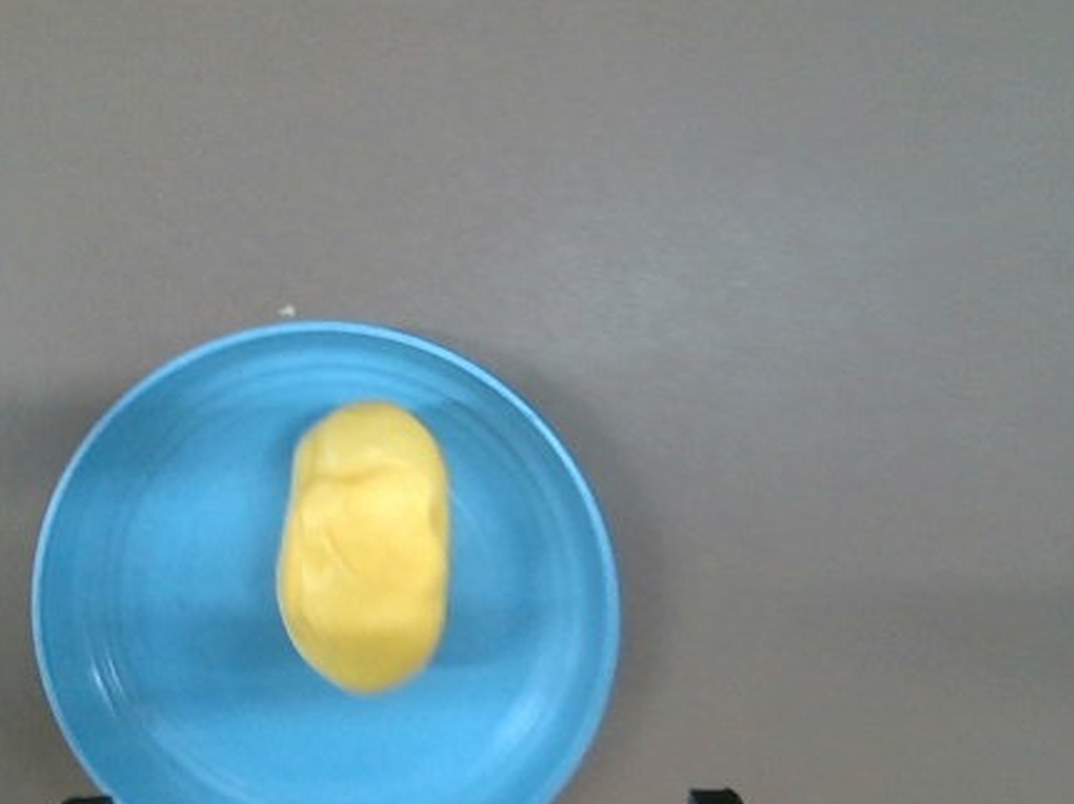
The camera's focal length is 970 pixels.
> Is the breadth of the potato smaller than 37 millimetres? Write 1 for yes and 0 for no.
0
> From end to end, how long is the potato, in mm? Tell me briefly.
Maybe 93 millimetres.
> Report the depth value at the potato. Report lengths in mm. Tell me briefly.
Around 300 millimetres.
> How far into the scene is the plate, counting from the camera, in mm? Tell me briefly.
Its depth is about 340 millimetres.
